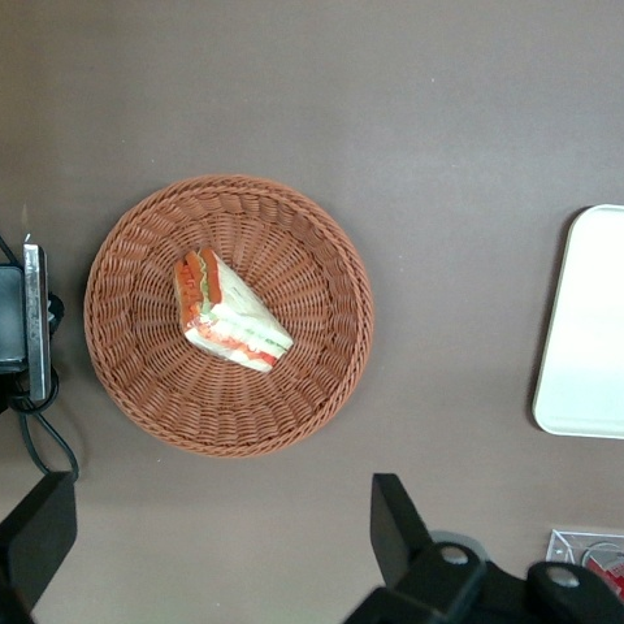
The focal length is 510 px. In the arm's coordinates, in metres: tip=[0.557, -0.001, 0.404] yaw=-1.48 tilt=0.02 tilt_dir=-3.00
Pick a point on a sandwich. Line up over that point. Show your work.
Sandwich: at (232, 316)
Spot straight below the gripper: (249, 315)
Gap right in the picture ≈ -0.015 m
Gap up in the picture ≈ 0.002 m
Picture right, in the arm's axes = (cos(yaw), sin(yaw)) = (cos(-1.48), sin(-1.48)) = (0.091, -0.996)
Picture up, in the arm's axes = (-sin(yaw), cos(yaw)) = (0.996, 0.091)
Move = gap right · picture right + gap up · picture up = -0.015 · (0.091, -0.996) + 0.002 · (0.996, 0.091) = (0.001, 0.015) m
Target = tip + move = (0.557, -0.001) + (0.001, 0.015) = (0.558, 0.014) m
Distance to move = √(0.001² + 0.015²) = 0.015 m
Lined up already (within 0.02 m)? 0.015 < 0.02, so yes
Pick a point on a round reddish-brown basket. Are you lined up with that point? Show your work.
Round reddish-brown basket: at (326, 377)
Spot straight below the gripper: (249, 315)
Gap right in the picture ≈ 0.080 m
Gap up in the picture ≈ -0.082 m
Picture right, in the arm's axes = (cos(yaw), sin(yaw)) = (cos(-1.48), sin(-1.48)) = (0.091, -0.996)
Picture up, in the arm's axes = (-sin(yaw), cos(yaw)) = (0.996, 0.091)
Move = gap right · picture right + gap up · picture up = 0.080 · (0.091, -0.996) + (-0.082) · (0.996, 0.091) = (-0.074, -0.087) m
Target = tip + move = (0.557, -0.001) + (-0.074, -0.087) = (0.483, -0.088) m
Distance to move = √((-0.074)² + (-0.087)²) = 0.114 m
Lined up (within 0.02 m)? 0.114 ≥ 0.02, so no
